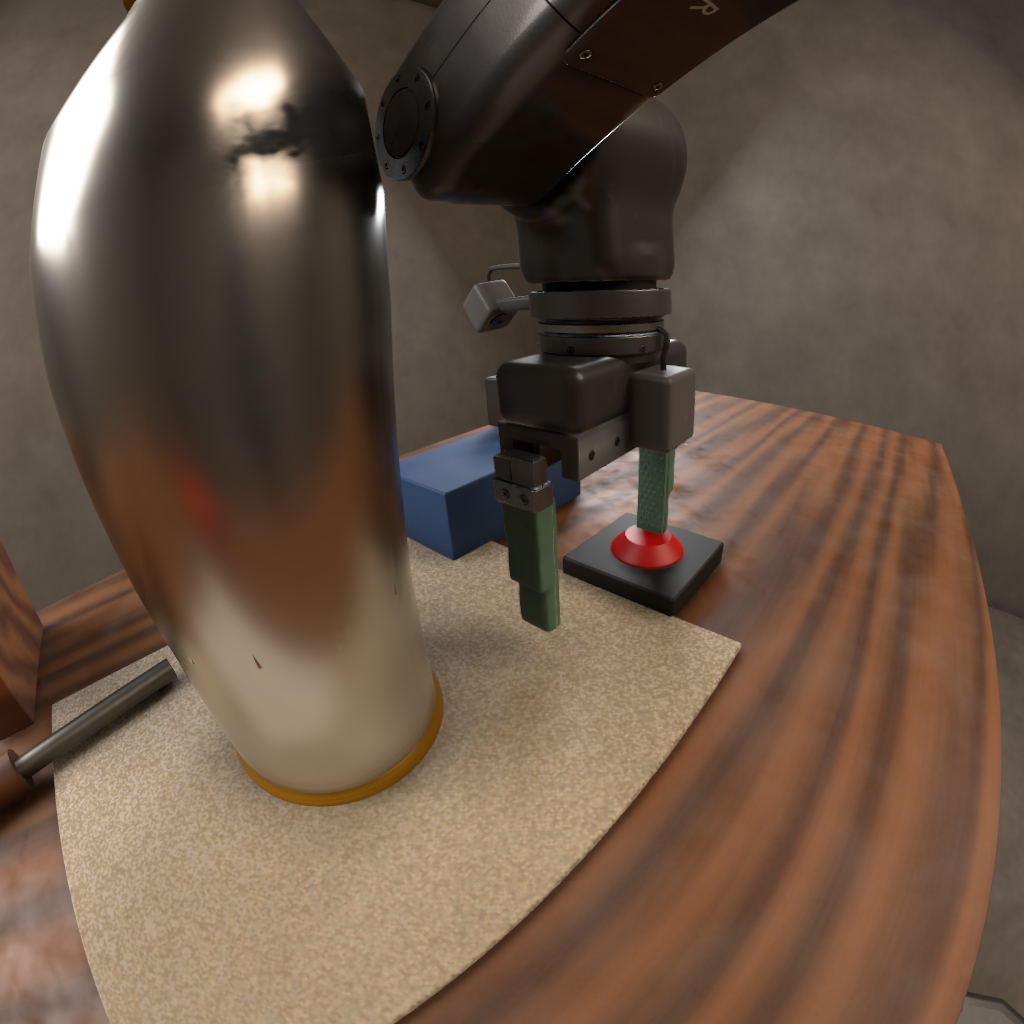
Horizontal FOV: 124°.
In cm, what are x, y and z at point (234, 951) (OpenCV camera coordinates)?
(-10.3, 16.3, 9.8)

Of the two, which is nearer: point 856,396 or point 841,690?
point 841,690

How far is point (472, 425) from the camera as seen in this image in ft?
7.28

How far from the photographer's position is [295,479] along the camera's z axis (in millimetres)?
116

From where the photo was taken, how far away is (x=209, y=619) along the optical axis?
0.12 meters

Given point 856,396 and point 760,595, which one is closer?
point 760,595

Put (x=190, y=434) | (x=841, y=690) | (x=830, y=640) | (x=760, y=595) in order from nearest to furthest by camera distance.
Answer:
1. (x=190, y=434)
2. (x=841, y=690)
3. (x=830, y=640)
4. (x=760, y=595)

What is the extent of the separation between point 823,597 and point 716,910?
0.23 m

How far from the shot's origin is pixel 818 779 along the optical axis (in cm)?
15.8

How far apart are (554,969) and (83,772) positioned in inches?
10.14

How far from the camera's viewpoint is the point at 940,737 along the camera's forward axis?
0.15 metres

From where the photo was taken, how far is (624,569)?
0.30 meters

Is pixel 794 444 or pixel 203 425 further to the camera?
pixel 794 444

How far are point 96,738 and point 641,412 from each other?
0.35m

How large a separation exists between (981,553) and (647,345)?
2031mm

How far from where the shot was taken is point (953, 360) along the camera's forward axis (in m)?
1.08

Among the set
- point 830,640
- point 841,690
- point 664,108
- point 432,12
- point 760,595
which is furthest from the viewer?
point 432,12

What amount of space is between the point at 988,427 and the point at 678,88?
1794 mm

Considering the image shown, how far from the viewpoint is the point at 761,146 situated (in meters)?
1.24

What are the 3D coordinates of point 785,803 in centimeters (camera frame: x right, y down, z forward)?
(11.8, 12.6, 15.2)

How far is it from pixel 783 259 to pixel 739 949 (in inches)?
77.06

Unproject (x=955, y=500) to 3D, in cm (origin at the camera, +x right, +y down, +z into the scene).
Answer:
(51.8, -1.3, 37.8)

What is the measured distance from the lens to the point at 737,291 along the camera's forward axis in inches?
62.59
